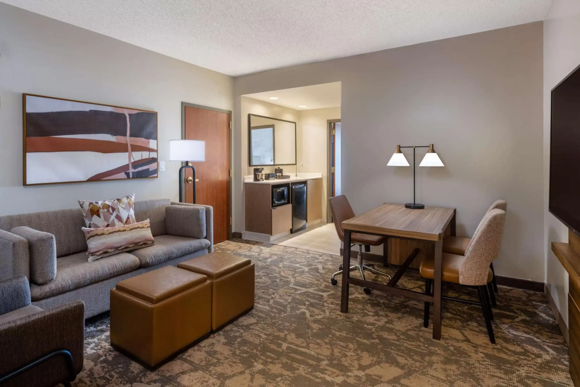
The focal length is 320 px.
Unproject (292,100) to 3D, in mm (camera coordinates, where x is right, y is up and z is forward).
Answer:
(44, 1581, 5480)

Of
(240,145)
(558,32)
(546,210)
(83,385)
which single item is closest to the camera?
(83,385)

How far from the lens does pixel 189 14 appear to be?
115 inches

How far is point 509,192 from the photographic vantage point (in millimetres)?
3250

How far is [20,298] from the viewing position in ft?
5.78

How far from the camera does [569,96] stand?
65.7 inches

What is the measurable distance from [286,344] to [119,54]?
3452mm

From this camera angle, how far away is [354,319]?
2518 mm

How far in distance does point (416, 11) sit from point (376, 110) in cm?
121

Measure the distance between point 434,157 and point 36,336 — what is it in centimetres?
338

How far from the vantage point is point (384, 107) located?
152 inches

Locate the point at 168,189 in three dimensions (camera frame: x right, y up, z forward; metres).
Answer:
(-1.59, 0.05, 4.24)

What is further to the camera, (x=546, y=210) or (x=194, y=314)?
(x=546, y=210)

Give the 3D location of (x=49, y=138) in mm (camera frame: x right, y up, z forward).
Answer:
(-2227, 507, 2994)

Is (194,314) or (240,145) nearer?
(194,314)

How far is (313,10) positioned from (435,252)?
2.25 meters

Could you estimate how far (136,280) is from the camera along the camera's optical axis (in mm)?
2137

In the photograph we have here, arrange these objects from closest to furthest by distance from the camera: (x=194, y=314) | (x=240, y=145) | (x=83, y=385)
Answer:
(x=83, y=385)
(x=194, y=314)
(x=240, y=145)

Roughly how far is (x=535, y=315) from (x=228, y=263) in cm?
249

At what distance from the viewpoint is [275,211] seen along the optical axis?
5.02m

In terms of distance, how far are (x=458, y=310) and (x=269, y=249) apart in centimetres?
255

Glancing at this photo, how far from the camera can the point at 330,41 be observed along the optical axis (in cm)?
358

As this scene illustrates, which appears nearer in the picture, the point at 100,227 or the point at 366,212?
the point at 100,227
